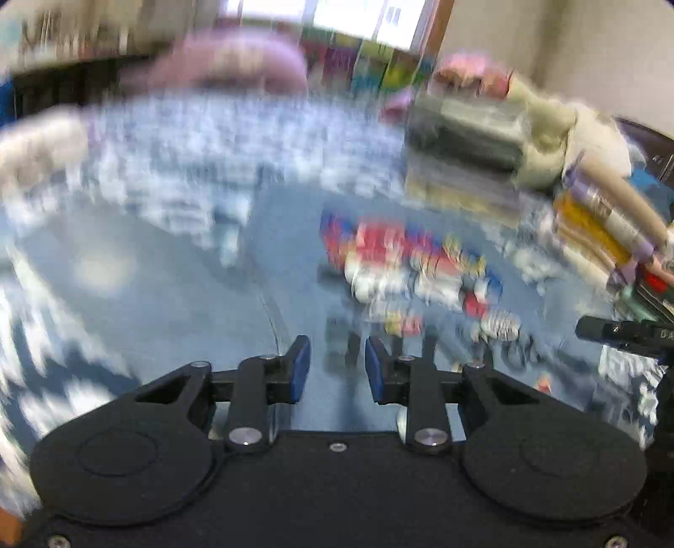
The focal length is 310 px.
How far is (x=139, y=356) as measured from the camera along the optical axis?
16.4 cm

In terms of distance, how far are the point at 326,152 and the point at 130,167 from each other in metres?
0.360

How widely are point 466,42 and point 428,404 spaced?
2.041 metres

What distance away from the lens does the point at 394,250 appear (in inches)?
13.10

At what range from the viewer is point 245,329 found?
20.2 centimetres

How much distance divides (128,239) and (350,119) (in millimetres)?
916

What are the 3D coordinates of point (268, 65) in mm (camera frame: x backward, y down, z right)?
(-1002, -794, -272)

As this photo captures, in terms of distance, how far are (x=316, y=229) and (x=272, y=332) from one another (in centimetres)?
14.4

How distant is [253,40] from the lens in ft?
3.253

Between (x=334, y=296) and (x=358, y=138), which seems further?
(x=358, y=138)

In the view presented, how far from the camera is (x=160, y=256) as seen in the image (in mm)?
231

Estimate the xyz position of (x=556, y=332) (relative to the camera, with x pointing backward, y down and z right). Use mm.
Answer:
(-296, 71, 253)

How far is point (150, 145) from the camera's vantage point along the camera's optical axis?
0.445 metres

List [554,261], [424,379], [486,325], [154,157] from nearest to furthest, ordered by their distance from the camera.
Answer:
1. [424,379]
2. [486,325]
3. [154,157]
4. [554,261]

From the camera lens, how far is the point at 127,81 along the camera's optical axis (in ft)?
3.536

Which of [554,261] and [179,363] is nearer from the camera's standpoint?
[179,363]

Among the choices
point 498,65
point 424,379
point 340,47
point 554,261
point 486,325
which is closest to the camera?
point 424,379

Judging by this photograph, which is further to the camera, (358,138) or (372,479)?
(358,138)

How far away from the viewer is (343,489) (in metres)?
0.046

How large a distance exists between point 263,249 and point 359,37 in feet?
5.440

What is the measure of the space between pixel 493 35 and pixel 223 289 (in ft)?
6.861

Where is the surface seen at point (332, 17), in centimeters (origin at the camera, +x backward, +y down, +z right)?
(-132.6, -142.1, -3.2)

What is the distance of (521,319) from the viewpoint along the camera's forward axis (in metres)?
0.285
